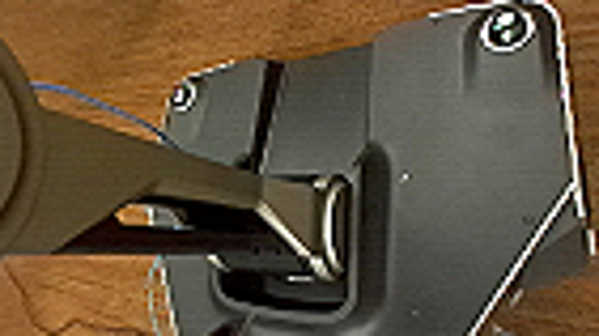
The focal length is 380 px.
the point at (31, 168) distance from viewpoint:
6.4 in.
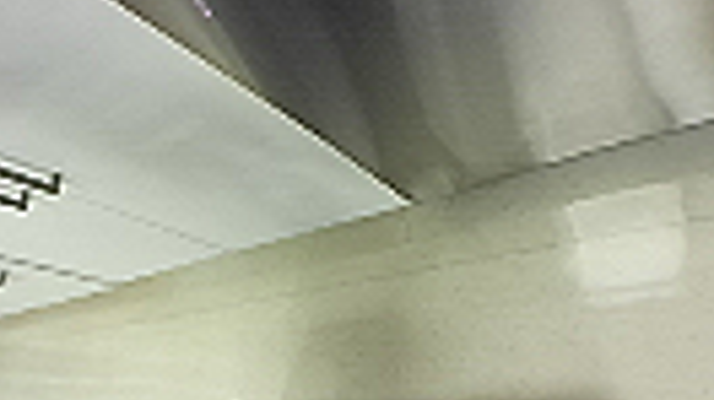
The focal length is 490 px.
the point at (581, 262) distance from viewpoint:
31.9 in.
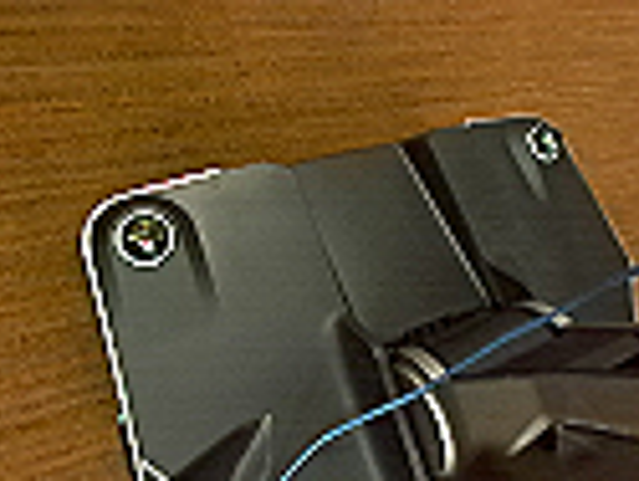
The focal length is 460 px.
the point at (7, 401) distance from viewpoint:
22.5 in.
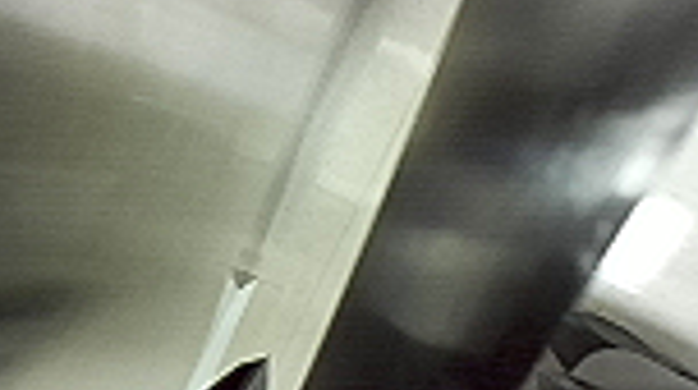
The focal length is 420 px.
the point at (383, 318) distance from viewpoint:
4.0 in.
